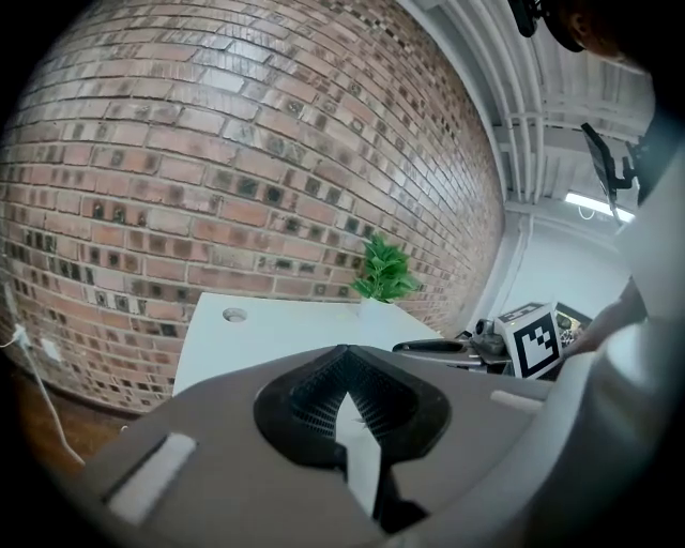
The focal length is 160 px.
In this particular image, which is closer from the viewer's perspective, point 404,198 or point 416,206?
point 404,198

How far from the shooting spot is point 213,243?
0.329 m

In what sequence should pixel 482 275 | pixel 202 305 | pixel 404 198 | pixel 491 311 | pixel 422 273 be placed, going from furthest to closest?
pixel 491 311 → pixel 482 275 → pixel 422 273 → pixel 404 198 → pixel 202 305

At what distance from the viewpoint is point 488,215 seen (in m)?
1.368

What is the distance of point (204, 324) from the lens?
260 millimetres

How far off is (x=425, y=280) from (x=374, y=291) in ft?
1.979

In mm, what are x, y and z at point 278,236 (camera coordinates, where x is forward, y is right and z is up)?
(414, -177, 94)

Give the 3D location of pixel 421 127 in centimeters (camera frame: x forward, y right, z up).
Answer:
(52.5, 33.4, 62.3)

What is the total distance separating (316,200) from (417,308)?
939 millimetres

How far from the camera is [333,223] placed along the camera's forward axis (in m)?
0.487

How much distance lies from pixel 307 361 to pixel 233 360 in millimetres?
247

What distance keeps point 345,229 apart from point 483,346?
0.464 metres

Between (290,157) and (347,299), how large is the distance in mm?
512

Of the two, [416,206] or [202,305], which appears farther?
[416,206]

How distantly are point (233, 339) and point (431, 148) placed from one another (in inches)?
39.65

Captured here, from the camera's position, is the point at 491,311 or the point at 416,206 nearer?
the point at 416,206

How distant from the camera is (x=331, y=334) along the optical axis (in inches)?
16.03

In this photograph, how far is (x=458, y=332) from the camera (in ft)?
7.779

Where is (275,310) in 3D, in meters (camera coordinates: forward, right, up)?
(0.415, -0.188, -0.110)

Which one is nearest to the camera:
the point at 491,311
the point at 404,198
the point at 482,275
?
the point at 404,198

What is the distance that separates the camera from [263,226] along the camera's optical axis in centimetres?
38.4

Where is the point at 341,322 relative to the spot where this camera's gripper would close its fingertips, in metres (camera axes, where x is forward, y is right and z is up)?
(0.375, -0.015, -0.108)

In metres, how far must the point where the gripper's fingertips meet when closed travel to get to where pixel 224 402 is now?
0.086

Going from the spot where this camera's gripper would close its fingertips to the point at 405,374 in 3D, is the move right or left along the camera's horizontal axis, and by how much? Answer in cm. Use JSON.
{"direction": "right", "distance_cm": 2.0}

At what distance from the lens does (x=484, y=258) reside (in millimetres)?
1751

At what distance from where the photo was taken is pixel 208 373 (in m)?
0.179

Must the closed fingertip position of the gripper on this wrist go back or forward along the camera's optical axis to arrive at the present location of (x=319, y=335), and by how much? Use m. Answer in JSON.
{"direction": "forward", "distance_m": 0.277}
